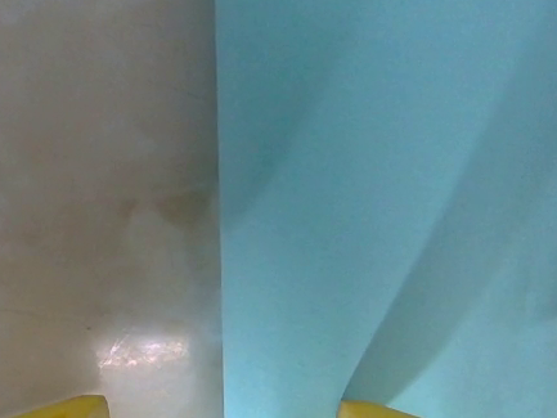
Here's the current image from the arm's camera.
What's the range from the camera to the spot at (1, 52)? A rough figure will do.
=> 0.08 m
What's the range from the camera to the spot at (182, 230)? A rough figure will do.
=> 0.10 m
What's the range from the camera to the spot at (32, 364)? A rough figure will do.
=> 0.09 m
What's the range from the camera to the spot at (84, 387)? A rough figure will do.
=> 0.10 m
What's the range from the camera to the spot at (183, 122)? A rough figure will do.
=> 0.09 m
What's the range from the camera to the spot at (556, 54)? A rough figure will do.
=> 0.12 m
